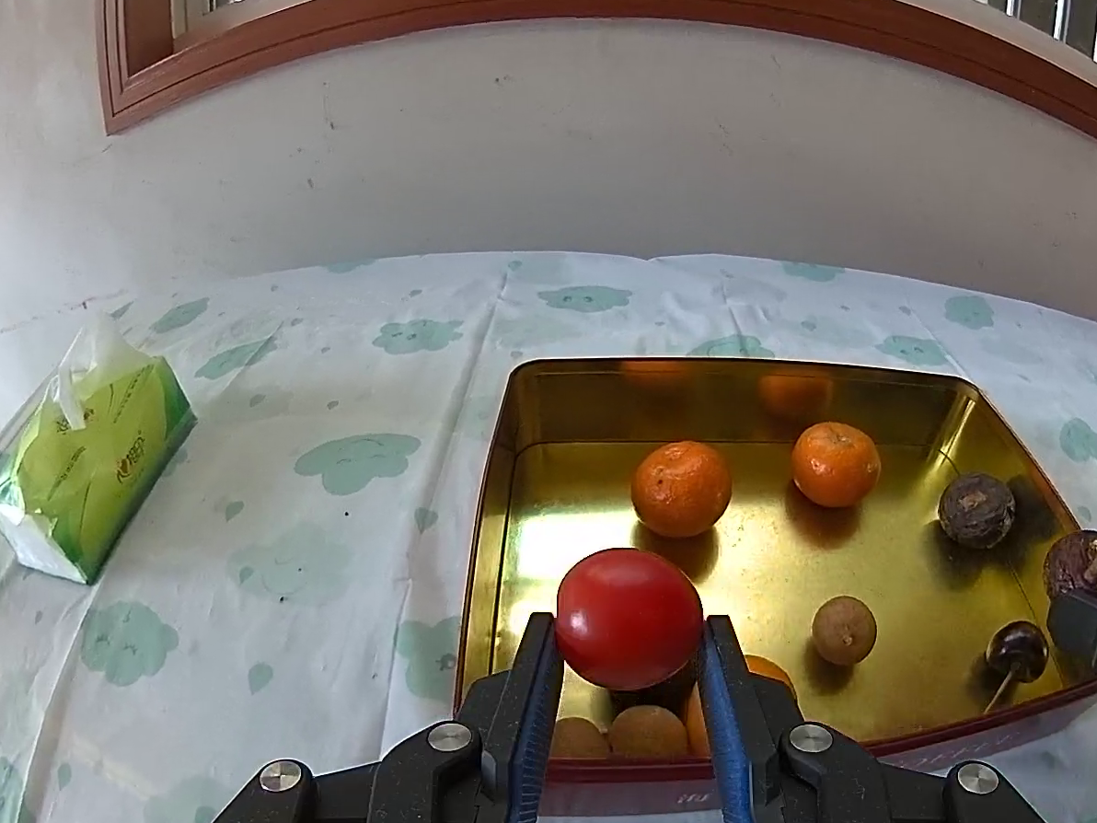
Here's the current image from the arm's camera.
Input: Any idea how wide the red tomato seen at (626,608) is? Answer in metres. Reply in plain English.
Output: The width of the red tomato seen at (626,608) is 0.03 metres.
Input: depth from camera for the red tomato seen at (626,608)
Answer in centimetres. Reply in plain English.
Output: Looking through the camera, the red tomato seen at (626,608) is about 11 centimetres away.
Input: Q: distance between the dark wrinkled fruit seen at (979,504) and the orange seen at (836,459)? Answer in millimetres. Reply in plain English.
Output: The 3D distance between the dark wrinkled fruit seen at (979,504) and the orange seen at (836,459) comes to 74 millimetres.
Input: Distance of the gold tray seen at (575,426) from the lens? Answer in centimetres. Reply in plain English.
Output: The camera is separated from the gold tray seen at (575,426) by 27 centimetres.
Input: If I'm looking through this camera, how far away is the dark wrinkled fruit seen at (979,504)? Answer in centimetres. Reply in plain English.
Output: Relative to the camera, the dark wrinkled fruit seen at (979,504) sits at a depth of 22 centimetres.
